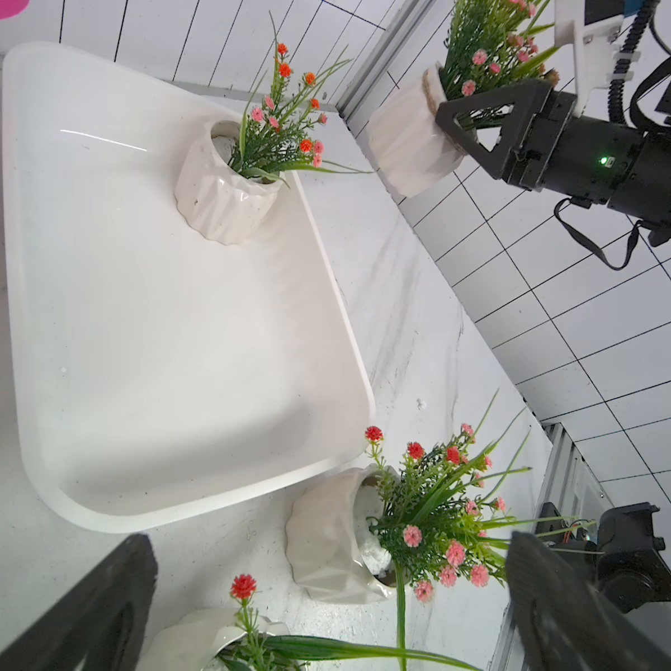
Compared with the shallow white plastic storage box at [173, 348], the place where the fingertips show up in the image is lower.
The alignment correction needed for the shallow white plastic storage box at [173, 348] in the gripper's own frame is 124 millimetres to the left and 65 millimetres down.
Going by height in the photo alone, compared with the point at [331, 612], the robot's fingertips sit higher.
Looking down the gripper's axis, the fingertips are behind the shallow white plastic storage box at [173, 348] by 219 millimetres.
